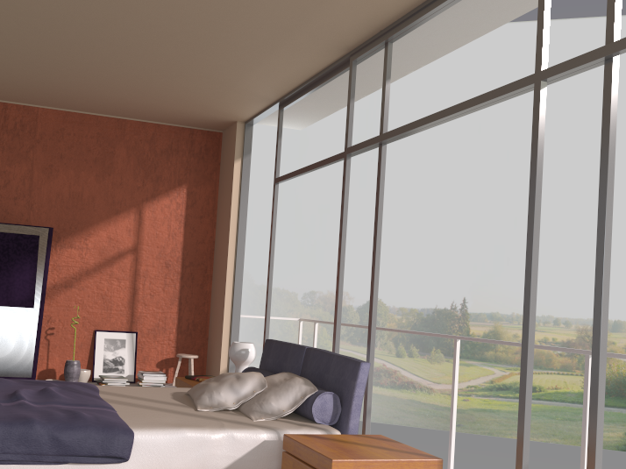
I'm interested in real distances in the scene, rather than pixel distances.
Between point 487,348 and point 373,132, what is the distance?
25.4 ft

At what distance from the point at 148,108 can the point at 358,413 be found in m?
4.76

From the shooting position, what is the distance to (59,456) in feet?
11.9

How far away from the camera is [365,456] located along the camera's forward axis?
3528 mm

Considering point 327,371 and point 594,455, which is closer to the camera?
point 594,455

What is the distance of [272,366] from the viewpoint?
561cm

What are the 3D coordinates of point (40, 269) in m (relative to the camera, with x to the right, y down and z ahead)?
(-2.73, 0.35, 7.67)

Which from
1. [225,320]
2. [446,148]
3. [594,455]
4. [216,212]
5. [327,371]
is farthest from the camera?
[446,148]

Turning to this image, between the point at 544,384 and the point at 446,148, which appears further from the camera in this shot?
the point at 446,148

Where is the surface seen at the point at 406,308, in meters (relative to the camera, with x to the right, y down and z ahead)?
(2.94, 2.33, 24.65)

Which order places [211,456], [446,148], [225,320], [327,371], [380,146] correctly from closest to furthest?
1. [211,456]
2. [327,371]
3. [380,146]
4. [225,320]
5. [446,148]

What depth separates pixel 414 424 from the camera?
24196 mm

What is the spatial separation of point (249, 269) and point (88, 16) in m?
21.1

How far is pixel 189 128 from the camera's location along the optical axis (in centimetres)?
877

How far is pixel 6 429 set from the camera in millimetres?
3538

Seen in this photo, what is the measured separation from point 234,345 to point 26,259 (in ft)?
9.19

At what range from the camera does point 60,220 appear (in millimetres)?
8171

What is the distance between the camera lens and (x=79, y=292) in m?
8.20

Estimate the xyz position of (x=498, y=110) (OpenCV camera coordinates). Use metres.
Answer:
(5.70, -3.80, 24.46)

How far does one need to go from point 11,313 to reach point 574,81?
20344 millimetres

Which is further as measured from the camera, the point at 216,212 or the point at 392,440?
the point at 216,212

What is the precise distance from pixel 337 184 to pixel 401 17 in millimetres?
20569

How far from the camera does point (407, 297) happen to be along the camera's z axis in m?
24.7
